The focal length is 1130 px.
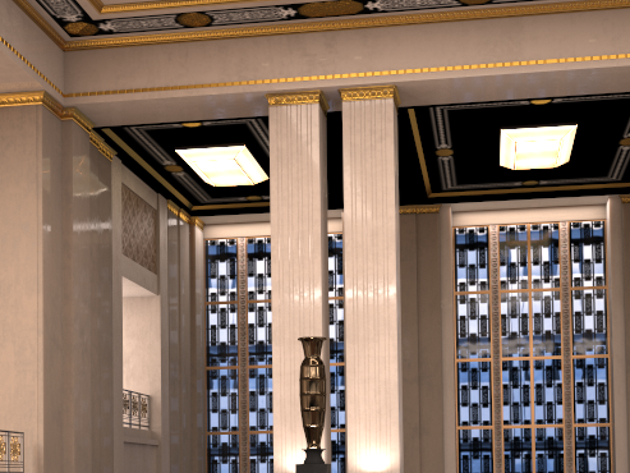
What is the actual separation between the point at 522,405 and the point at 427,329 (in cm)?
241

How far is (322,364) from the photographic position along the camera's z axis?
13.9m

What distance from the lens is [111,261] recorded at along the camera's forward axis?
59.7 feet

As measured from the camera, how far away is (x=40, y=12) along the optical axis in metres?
15.6

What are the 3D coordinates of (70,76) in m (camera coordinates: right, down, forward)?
(-3.43, -2.21, 16.49)

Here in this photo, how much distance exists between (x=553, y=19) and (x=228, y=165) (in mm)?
6166

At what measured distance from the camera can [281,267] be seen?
15.6 meters

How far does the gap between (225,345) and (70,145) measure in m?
7.64

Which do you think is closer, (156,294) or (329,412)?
(329,412)

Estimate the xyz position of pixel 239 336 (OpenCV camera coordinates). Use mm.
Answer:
(-1542, 2038, 23031)

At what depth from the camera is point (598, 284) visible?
872 inches

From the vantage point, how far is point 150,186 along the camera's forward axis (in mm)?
20662

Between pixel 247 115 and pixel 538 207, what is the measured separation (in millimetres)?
7888

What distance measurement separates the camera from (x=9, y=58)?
48.3 feet

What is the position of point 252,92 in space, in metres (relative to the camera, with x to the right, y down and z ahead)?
(-0.86, -1.93, 16.05)

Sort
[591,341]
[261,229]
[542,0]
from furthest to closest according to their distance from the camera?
[261,229] > [591,341] > [542,0]

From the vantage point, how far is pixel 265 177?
20533 mm

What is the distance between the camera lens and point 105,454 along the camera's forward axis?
1719 centimetres

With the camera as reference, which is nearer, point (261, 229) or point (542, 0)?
point (542, 0)

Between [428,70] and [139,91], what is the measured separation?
4003 mm

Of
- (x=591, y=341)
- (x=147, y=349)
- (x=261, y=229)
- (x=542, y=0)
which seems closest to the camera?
(x=542, y=0)

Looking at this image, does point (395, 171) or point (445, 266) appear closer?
point (395, 171)

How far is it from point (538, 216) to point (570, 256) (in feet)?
3.29
